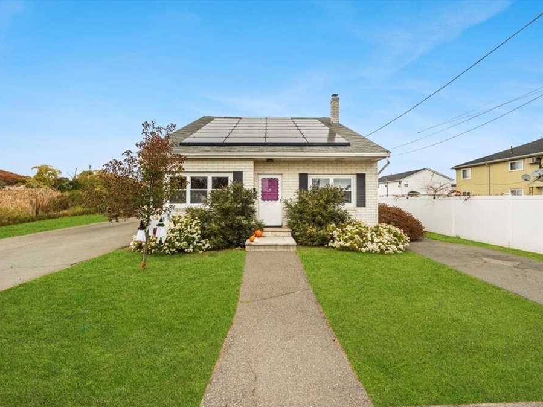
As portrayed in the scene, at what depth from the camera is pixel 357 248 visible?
887 cm

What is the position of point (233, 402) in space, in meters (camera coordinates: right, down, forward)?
(-0.35, 1.85, 2.72)

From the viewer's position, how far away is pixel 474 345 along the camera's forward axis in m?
3.64

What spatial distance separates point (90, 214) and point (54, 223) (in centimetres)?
595

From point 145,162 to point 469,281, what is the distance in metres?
7.89

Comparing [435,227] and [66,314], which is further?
[435,227]

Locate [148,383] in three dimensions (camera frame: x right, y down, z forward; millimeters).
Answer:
(-1224, 1805, 2945)

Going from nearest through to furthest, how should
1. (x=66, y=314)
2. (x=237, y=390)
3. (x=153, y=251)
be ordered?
(x=237, y=390)
(x=66, y=314)
(x=153, y=251)

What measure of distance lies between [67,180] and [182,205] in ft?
88.6

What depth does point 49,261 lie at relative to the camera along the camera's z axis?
8314 mm

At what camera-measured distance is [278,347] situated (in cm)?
372

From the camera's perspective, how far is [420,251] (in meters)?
9.78

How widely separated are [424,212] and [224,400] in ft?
54.0

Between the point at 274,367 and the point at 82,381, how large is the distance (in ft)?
6.50

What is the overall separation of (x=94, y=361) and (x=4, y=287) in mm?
4364

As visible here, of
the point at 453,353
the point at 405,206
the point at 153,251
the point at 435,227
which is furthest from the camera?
the point at 405,206

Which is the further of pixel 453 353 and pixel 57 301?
pixel 57 301

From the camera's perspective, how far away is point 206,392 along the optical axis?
283 centimetres

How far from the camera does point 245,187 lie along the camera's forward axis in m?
10.8

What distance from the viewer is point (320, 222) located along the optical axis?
32.9 feet

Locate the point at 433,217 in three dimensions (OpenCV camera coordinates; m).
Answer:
(8.71, 0.72, 15.44)

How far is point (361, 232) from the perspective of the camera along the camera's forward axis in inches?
372
